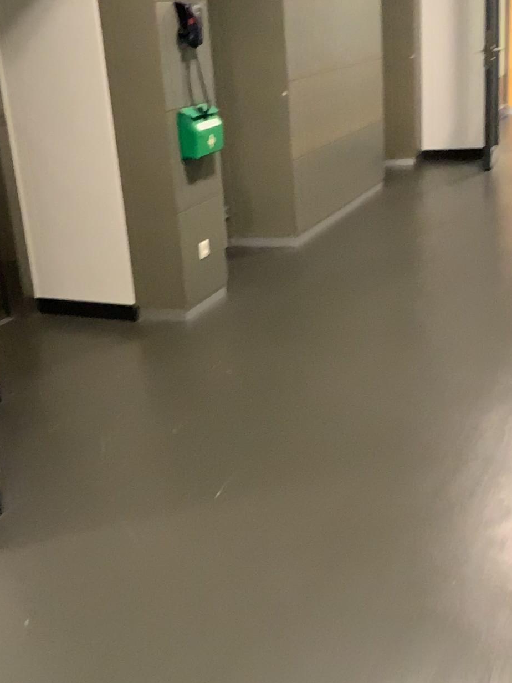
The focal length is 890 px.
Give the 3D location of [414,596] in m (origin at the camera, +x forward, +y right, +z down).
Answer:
(2.36, 0.41, 0.66)

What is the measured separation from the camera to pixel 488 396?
3.55m

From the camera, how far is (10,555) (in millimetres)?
2668

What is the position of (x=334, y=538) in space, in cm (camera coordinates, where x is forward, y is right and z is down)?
(264, 23, 58)

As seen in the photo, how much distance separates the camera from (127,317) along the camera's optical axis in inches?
186

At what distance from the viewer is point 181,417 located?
3.55 meters

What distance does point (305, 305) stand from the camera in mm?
4797

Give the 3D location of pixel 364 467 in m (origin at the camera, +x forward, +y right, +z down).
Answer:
(3.06, 0.37, 0.43)

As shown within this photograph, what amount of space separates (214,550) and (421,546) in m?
0.60

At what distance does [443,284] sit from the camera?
5008 millimetres

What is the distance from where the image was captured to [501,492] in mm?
2837

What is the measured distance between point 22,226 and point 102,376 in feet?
3.98

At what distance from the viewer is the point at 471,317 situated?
4457 mm

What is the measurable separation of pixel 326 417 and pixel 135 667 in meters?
1.50

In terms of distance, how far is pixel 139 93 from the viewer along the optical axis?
14.2 feet
